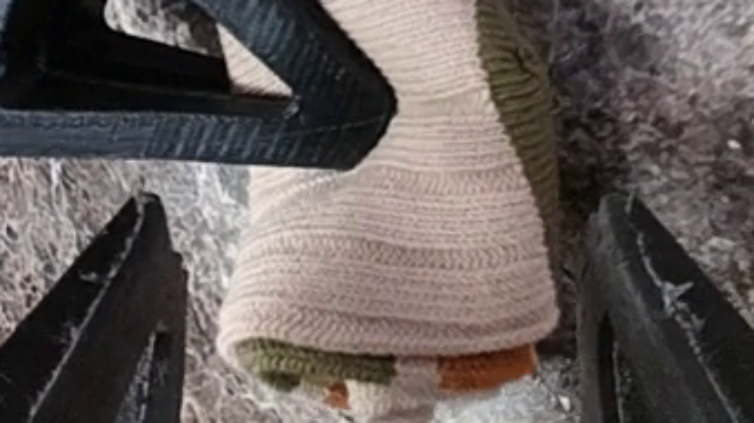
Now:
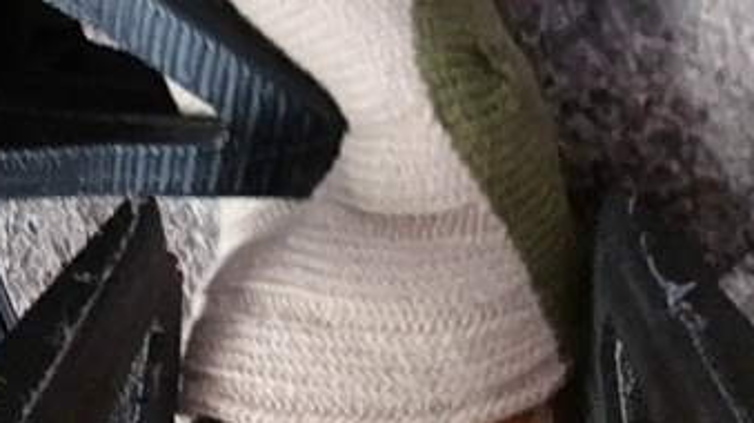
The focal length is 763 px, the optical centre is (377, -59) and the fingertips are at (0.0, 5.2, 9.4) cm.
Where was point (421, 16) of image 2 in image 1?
[481, 21]
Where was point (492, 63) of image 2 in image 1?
[526, 65]
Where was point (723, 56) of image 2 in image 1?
[695, 86]
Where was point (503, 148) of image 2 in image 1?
[532, 125]
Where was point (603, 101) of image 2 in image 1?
[598, 119]
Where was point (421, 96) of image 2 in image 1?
[481, 79]
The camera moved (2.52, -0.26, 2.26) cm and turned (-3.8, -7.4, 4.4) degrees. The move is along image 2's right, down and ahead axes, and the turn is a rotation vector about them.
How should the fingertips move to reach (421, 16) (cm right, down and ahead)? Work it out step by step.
Same point in image 1: (481, 21)
Lens distortion: small
Without the rotation = (481, 21) rotated by (3.8, 7.4, -4.4) degrees = (587, -41)
Parallax in x = 587 - 421 = 166 px
Pixels from centre = 587 - 377 = 210 px
Depth = (focal length × move right - pixels from centre × move ahead) / parallax = (763 × 2.52 - 210 × 2.26) / 166 = (1922.76 - 474.6) / 166 = 1448.16 / 166 = 8.7 cm
Right of the camera = (x - centre x) × depth / focal length = (421 - 377) × 8.7 / 763 = 0.5 cm
Down from the camera = (y - centre y) × depth / focal length = (16 - (-59)) × 8.7 / 763 = 0.9 cm
Offset = (right, down, depth) - fingertips = (0.5, 0.9, 8.7) - (0.0, 5.2, 9.4) = (0.5, -4.3, -0.7) cm
Would closing now pinch that exact spot? no
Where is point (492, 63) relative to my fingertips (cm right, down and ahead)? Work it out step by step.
Same point in image 1: (526, 65)
Lens distortion: small
Without the rotation = (526, 65) rotated by (3.8, 7.4, -4.4) degrees = (637, 1)
Parallax in x = 637 - 492 = 145 px
Pixels from centre = 637 - 377 = 260 px
Depth = (focal length × move right - pixels from centre × move ahead) / parallax = (763 × 2.52 - 260 × 2.26) / 145 = (1922.76 - 587.6) / 145 = 1335.16 / 145 = 9.2 cm
Right of the camera = (x - centre x) × depth / focal length = (492 - 377) × 9.2 / 763 = 1.4 cm
Down from the camera = (y - centre y) × depth / focal length = (63 - (-59)) × 9.2 / 763 = 1.5 cm
Offset = (right, down, depth) - fingertips = (1.4, 1.5, 9.2) - (0.0, 5.2, 9.4) = (1.4, -3.7, -0.2) cm
Would closing now pinch that exact spot? no
